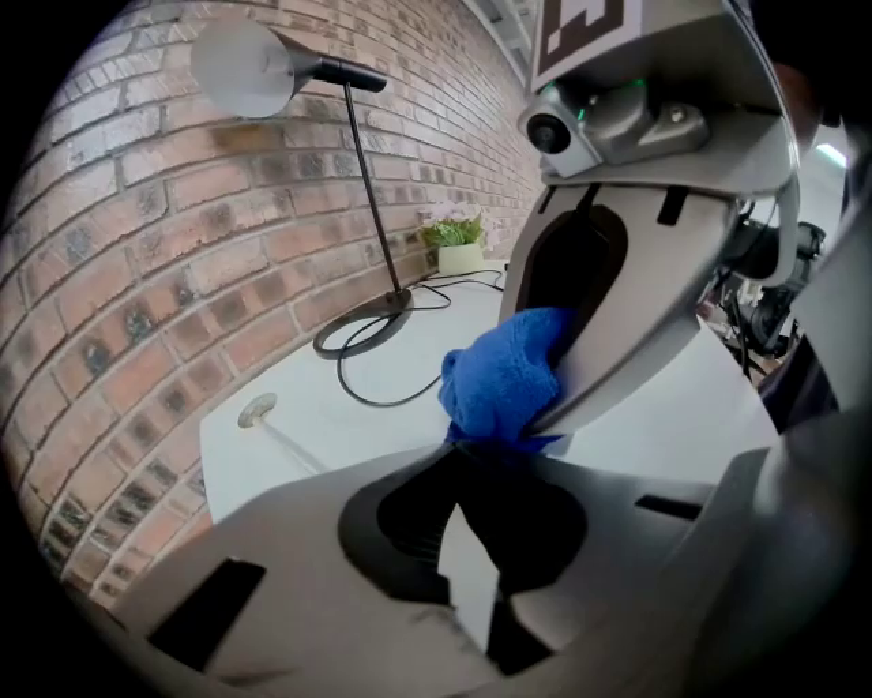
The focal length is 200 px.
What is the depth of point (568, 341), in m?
0.077
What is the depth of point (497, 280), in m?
0.449
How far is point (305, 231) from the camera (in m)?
0.272
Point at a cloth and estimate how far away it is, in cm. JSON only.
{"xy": [503, 383], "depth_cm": 7.6}
